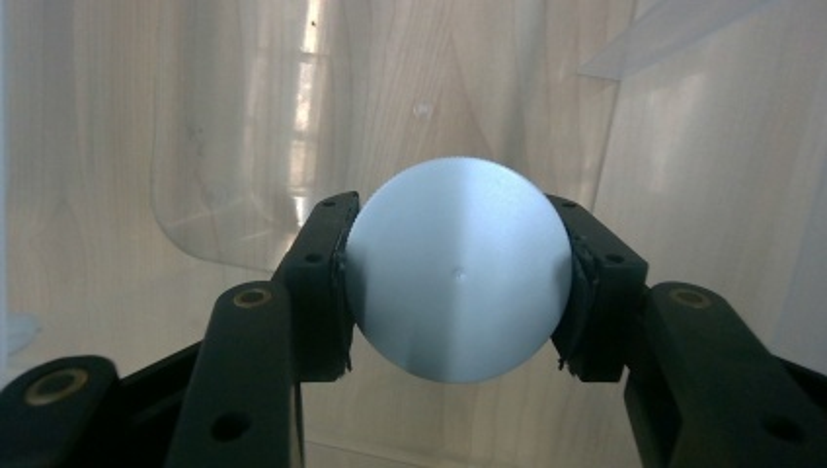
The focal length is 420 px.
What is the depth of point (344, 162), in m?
0.164
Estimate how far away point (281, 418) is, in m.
0.052
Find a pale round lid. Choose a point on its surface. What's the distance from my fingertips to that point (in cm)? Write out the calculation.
Where the fingertips would meet: pixel (451, 241), depth ≈ 11.2 cm
Pale round lid: pixel (459, 268), depth ≈ 8.4 cm
Forward = object depth − fingertip depth = 8.4 − 11.2 = -2.8 cm
Right of the fingertips ≈ -0.1 cm
Down from the fingertips ≈ 0.5 cm
Straight-line distance = √(forward² + right² + down²) = √((-2.8)² + (-0.1)² + 0.5²) = 2.8 cm
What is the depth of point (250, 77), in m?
0.161
